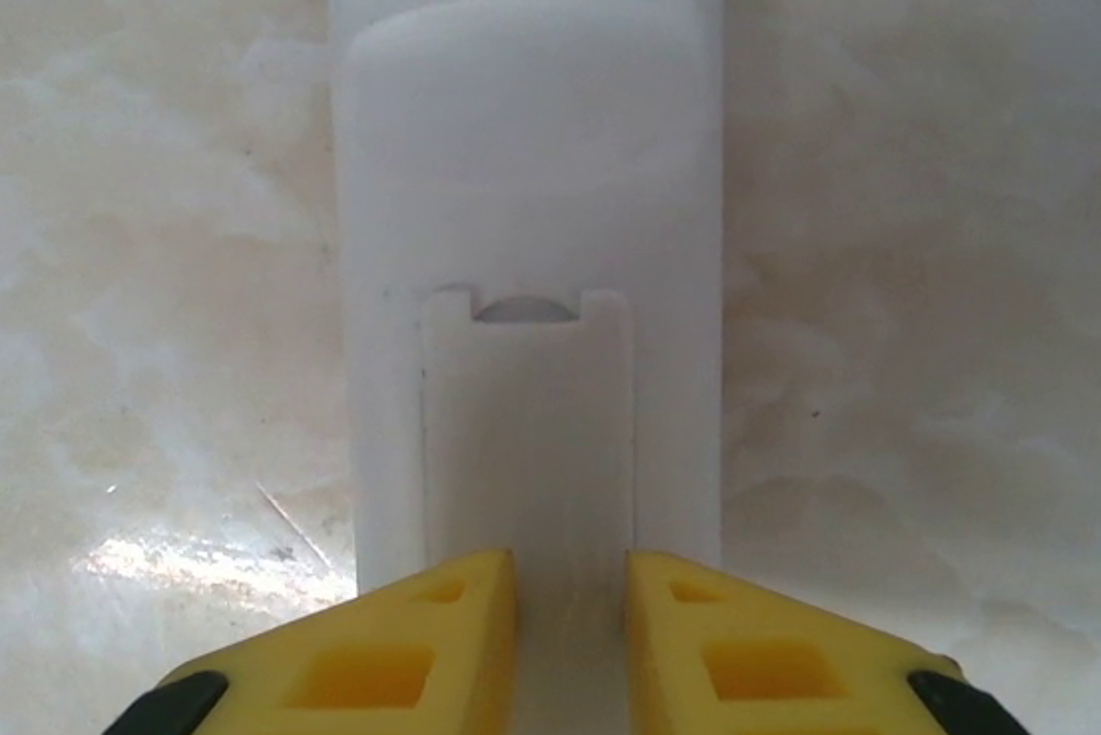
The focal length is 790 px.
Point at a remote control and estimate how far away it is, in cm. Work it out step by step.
Pixel: (528, 108)
Edges: (343, 286), (721, 286)
Size in the image = 721 − 343 = 378 px
True size ≈ 4.7 cm
Distance = focal length × true size ÷ size in the image = 790 × 4.7 ÷ 378 = 9.8 cm
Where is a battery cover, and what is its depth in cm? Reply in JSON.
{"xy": [528, 427], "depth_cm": 9.3}
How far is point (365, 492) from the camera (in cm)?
9.9
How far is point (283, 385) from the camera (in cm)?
11.5
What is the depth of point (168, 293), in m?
0.11
